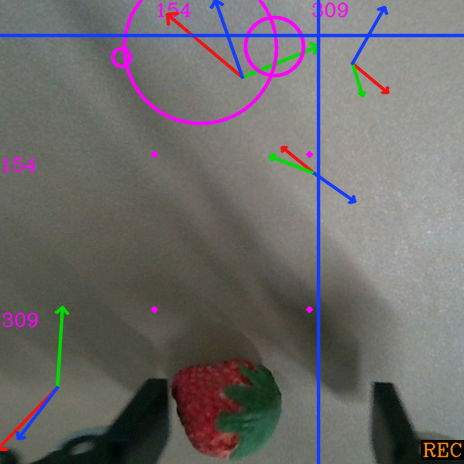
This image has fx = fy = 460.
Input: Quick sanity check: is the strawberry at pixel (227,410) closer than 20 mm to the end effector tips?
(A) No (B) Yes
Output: A
